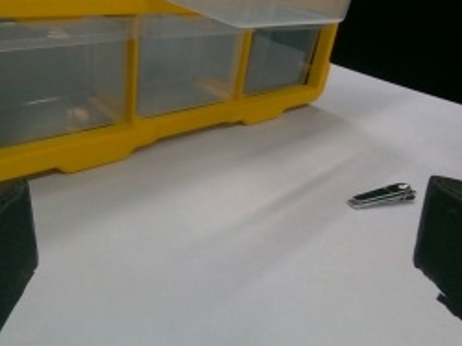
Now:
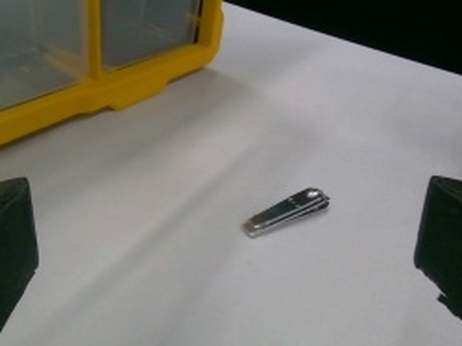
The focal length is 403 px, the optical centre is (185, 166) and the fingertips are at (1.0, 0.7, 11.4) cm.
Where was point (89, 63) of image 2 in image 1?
[234, 88]
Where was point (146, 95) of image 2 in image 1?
[267, 117]
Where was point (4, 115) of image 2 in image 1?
[179, 115]
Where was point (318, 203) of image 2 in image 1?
[406, 193]
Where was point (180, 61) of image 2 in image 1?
[293, 96]
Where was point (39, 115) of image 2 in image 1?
[198, 119]
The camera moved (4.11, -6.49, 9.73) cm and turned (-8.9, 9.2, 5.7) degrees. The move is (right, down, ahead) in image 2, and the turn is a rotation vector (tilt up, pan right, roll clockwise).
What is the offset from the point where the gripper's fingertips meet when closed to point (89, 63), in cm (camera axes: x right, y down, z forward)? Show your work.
In image 1: (234, 88)
Lens distortion: small
With the camera's turn undone = (234, 88) rotated by (8.9, -9.2, -5.7) degrees = (158, 20)
Disparity in x = 158 - 89 = 69 px
Pixels from centre = 158 - 185 = -27 px
Depth = (focal length * move right - pixels from centre * move ahead) / disparity = (403 * 4.11 - (-27) * 9.73) / 69 = (1656.33 - (-262.71)) / 69 = 1919.04 / 69 = 27.8 cm
Right of the camera = (x - centre x) * depth / focal length = (89 - 185) * 27.8 / 403 = -6.6 cm
Down from the camera = (y - centre y) * depth / focal length = (63 - 166) * 27.8 / 403 = -7.1 cm
From the fingertips = (right, down, depth) - fingertips = (-6.6, -7.1, 27.8) - (1.0, 0.7, 11.4) = (-7.6, -7.8, 16.4) cm
Between the fingers? no
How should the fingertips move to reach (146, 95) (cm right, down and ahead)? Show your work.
In image 1: (267, 117)
Lens distortion: small
With the camera's turn undone = (267, 117) rotated by (8.9, -9.2, -5.7) degrees = (194, 48)
Disparity in x = 194 - 146 = 48 px
Pixels from centre = 194 - 185 = 9 px
Depth = (focal length * move right - pixels from centre * move ahead) / disparity = (403 * 4.11 - 9 * 9.73) / 48 = (1656.33 - 87.57) / 48 = 1568.76 / 48 = 32.7 cm
Right of the camera = (x - centre x) * depth / focal length = (146 - 185) * 32.7 / 403 = -3.2 cm
Down from the camera = (y - centre y) * depth / focal length = (95 - 166) * 32.7 / 403 = -5.8 cm
From the fingertips = (right, down, depth) - fingertips = (-3.2, -5.8, 32.7) - (1.0, 0.7, 11.4) = (-4.2, -6.5, 21.3) cm
Between the fingers? no
